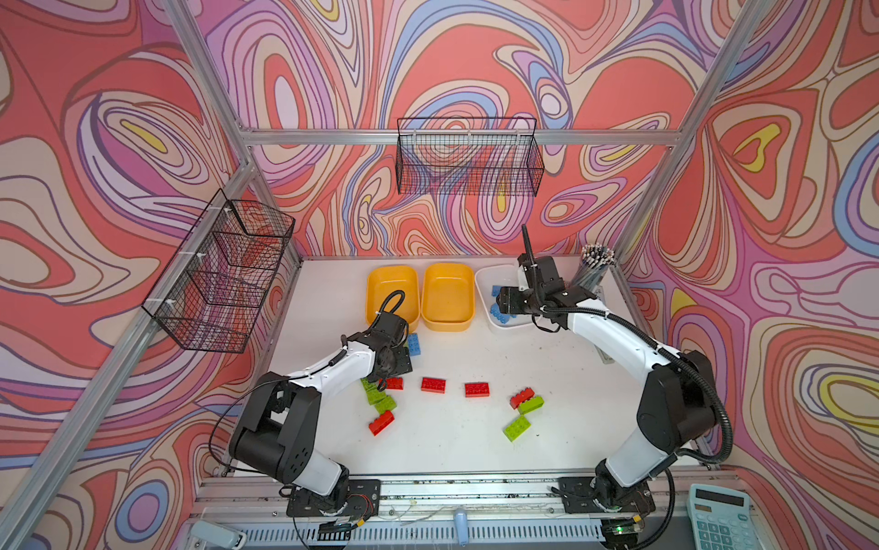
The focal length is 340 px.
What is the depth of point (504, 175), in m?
1.058
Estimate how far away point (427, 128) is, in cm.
94.4
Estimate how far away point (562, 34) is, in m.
0.791
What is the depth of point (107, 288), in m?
0.563
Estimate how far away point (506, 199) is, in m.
1.121
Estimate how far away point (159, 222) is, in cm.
67.1
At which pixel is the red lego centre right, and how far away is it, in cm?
(472, 390), 90.1 cm
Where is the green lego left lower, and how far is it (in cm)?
(387, 404), 86.9 cm
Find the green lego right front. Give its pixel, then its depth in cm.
(516, 429), 83.4 cm
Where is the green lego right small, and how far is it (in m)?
(534, 403), 0.867 m
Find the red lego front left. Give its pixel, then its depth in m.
(380, 424), 0.824 m
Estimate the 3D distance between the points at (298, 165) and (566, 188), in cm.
83.7
